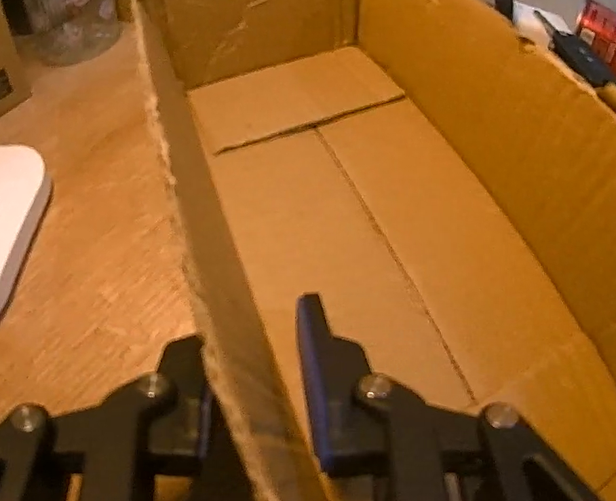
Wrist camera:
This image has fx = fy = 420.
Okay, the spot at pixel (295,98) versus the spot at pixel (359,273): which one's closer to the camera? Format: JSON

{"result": "spot at pixel (359,273)"}

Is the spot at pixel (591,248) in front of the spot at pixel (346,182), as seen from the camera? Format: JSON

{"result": true}

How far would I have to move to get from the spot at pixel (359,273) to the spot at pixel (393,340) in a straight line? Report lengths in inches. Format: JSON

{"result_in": 1.1}

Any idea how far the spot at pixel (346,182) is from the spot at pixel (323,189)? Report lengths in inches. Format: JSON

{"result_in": 0.4}

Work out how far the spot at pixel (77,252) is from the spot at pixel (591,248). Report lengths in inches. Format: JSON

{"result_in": 7.6}

